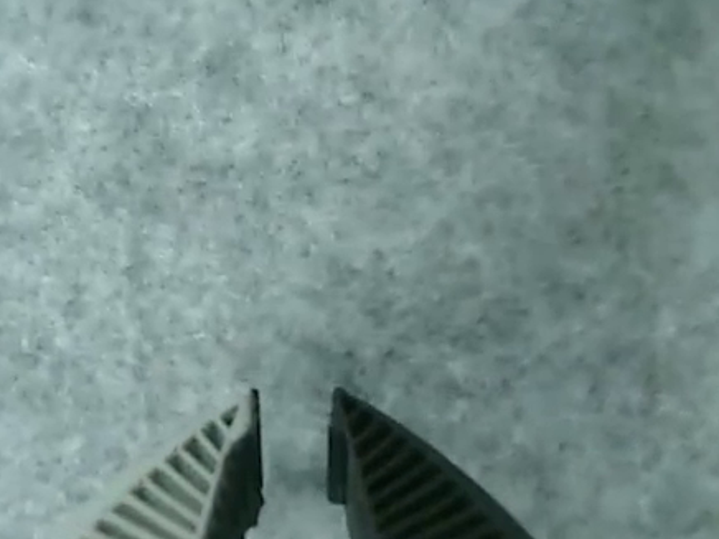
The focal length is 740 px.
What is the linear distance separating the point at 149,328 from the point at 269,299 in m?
0.02

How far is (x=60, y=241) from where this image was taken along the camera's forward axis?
0.13 meters

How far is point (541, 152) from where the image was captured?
139 millimetres

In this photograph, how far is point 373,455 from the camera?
0.11 m

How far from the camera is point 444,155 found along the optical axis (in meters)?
0.14

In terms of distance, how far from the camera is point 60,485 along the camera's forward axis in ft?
0.43

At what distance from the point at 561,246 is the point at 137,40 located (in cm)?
8.5

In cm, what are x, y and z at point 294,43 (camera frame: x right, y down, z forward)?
(-1.2, -4.0, 13.7)

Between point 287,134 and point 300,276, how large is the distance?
1.01 inches

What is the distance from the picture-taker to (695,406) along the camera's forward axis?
0.14 meters

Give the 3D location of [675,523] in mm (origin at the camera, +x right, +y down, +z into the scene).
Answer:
(59, 48, 138)

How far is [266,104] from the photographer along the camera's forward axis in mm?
136

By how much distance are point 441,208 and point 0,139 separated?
7.9 centimetres

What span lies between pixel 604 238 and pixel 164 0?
90 millimetres

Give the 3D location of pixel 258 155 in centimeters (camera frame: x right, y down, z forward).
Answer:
(-1.8, -2.0, 13.6)

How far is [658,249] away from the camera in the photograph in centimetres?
14.0

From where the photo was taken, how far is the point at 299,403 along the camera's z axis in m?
0.14

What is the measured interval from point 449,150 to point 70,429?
85 millimetres
